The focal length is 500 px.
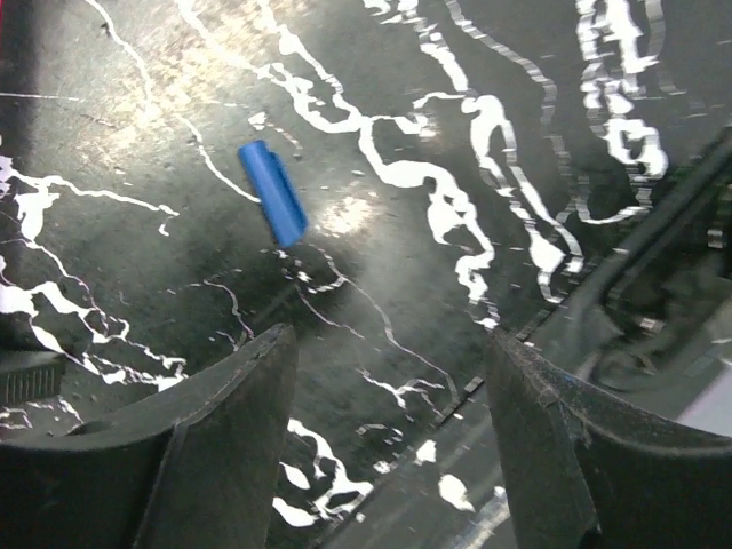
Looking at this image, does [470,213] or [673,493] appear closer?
[673,493]

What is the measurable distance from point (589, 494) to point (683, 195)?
259 mm

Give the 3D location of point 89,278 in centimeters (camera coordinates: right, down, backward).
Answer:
(-10.4, 0.2, -19.3)

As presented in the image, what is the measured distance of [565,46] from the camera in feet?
0.75

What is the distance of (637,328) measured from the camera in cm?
27.0

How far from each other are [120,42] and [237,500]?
0.16 meters

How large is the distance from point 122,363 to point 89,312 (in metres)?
0.02

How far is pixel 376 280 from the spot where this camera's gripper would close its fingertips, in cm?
7.9

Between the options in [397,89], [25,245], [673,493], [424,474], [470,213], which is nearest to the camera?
[673,493]

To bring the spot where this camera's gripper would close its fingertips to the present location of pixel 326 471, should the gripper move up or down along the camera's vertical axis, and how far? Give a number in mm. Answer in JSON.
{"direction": "down", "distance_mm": 76}

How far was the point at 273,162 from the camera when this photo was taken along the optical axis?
0.20 meters

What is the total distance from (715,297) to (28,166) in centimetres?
34.7

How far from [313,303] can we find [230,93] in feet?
0.30

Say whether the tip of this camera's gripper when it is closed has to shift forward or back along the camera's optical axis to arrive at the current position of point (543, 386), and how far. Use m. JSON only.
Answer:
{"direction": "back", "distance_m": 0.055}

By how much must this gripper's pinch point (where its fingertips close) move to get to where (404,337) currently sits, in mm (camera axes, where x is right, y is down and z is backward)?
(12, 11, -87)

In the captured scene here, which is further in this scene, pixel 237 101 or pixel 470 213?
pixel 470 213

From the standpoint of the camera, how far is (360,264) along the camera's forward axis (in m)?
0.22

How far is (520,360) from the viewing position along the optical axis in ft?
0.36

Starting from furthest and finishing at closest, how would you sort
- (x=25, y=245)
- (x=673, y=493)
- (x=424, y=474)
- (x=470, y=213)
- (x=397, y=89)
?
(x=424, y=474), (x=470, y=213), (x=397, y=89), (x=25, y=245), (x=673, y=493)

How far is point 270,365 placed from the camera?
11.8cm

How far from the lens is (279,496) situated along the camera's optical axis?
233 mm

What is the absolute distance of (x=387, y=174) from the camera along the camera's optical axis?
21.8 centimetres

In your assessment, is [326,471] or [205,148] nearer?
[205,148]

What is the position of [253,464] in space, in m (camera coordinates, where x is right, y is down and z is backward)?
(-0.024, 0.040, -0.105)

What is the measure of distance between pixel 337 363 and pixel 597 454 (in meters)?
0.17

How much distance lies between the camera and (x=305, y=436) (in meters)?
0.23

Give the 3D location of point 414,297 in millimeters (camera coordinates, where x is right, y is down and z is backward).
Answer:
(23, 11, -233)
